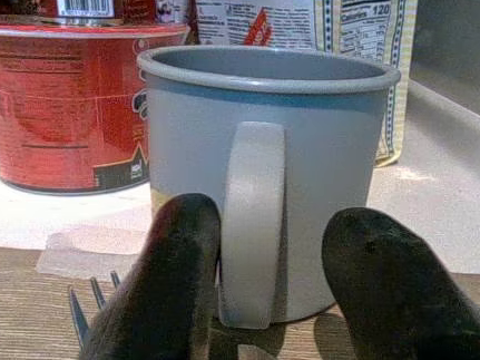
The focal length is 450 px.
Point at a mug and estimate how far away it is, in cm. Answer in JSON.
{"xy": [267, 129], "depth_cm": 12.4}
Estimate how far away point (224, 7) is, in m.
0.291
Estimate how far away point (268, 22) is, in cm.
25.8
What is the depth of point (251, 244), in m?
0.106
